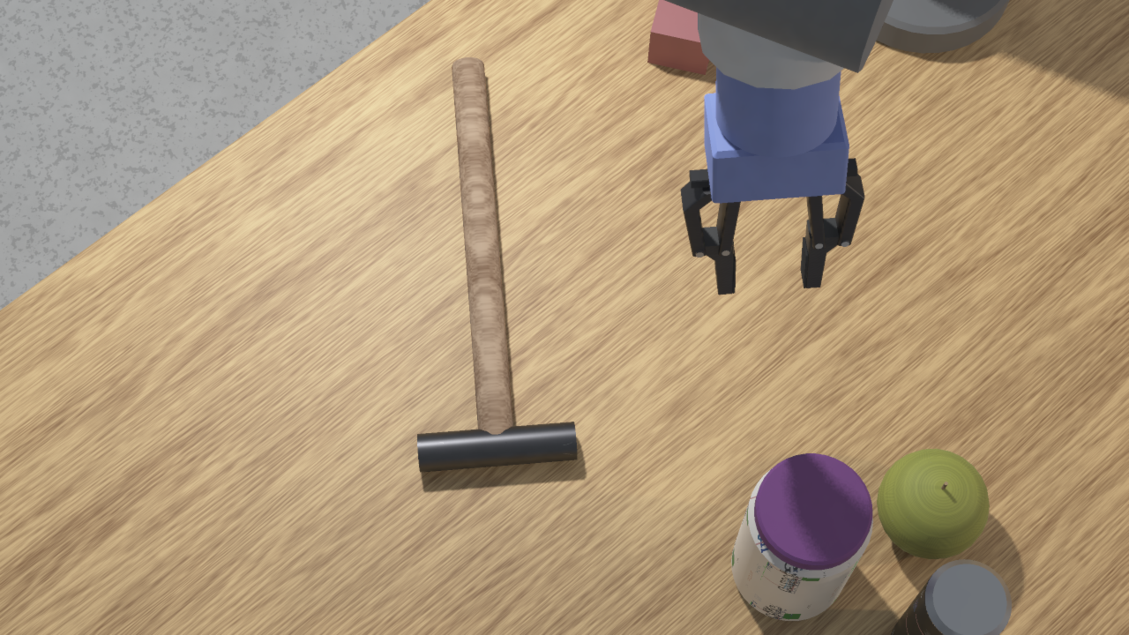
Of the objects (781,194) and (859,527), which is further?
(859,527)

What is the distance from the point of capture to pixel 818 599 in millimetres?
1180

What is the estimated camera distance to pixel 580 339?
131.5 centimetres

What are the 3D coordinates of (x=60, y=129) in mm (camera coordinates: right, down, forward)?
(-589, -220, 2120)

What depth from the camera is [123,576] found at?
1.242 meters

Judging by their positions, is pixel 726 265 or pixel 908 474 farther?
pixel 908 474

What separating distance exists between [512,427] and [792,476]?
0.224 metres

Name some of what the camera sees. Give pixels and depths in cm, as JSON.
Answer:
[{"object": "jar", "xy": [802, 536], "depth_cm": 111.7}]

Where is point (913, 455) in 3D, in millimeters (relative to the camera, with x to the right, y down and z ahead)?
(236, 93, 1226)

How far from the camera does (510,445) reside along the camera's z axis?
125.5 cm

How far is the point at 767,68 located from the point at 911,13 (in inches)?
21.17

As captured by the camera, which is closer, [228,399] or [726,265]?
[726,265]

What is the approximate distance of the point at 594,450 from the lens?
1.282 m

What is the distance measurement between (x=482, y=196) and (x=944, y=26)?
0.377 metres

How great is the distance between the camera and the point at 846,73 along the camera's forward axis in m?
1.406

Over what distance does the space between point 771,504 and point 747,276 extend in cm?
25.7

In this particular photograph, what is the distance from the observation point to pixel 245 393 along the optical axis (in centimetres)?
129.6

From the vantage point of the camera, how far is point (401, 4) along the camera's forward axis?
2.193 meters
